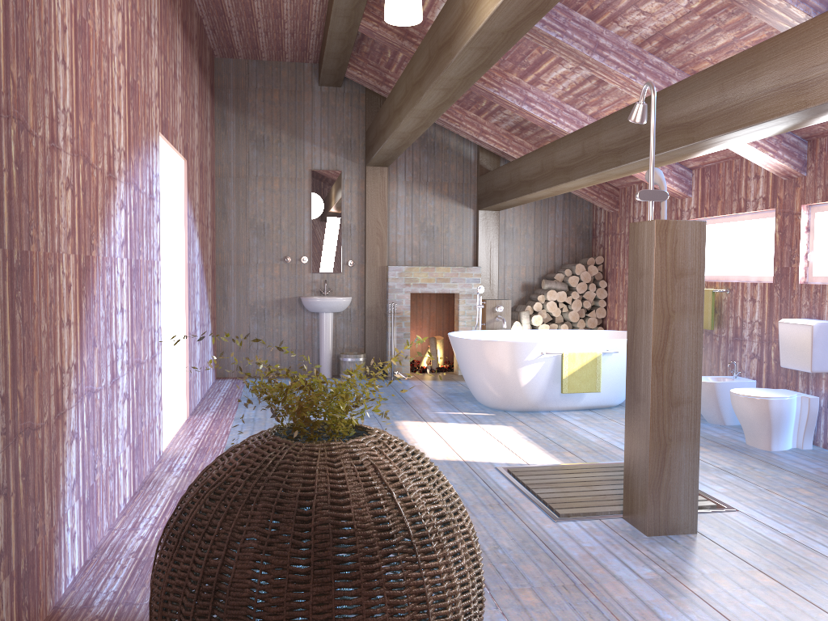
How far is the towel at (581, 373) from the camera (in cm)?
616.6
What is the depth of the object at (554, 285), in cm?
857.2
